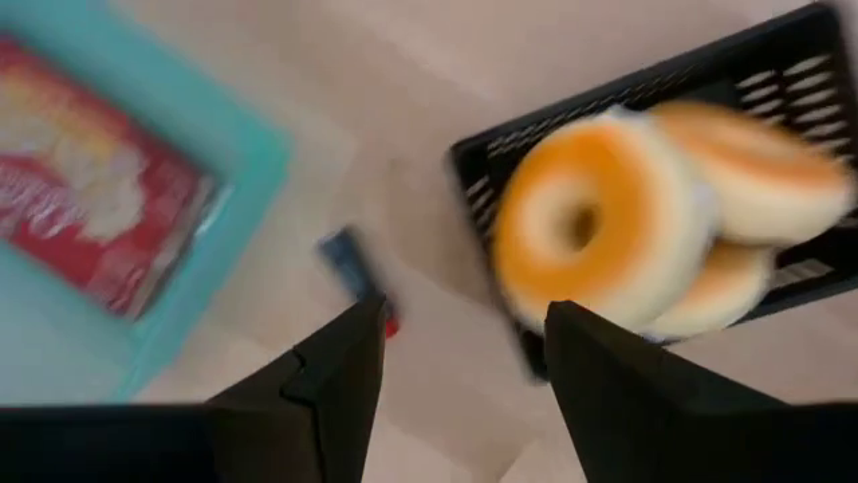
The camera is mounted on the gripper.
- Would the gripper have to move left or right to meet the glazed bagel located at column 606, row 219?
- Going by the photo, right.
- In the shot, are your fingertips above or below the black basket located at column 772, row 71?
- In the shot, the fingertips are below the black basket located at column 772, row 71.
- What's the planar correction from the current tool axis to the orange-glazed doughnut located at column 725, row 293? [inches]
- The gripper should go 4.1 inches right and 0.8 inches down.
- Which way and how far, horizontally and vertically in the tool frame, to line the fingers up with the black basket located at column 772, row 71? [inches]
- The in-plane displacement from the gripper axis to the black basket located at column 772, row 71 amounts to 6.0 inches right and 2.3 inches up.
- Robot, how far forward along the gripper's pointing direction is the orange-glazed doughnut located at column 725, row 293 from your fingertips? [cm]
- Approx. 5.1 centimetres.
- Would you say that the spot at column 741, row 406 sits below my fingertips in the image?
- Yes.
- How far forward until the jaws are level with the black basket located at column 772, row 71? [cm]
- Around 12.1 centimetres to go.
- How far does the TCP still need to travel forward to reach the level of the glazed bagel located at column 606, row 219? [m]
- Something like 0.055 metres.
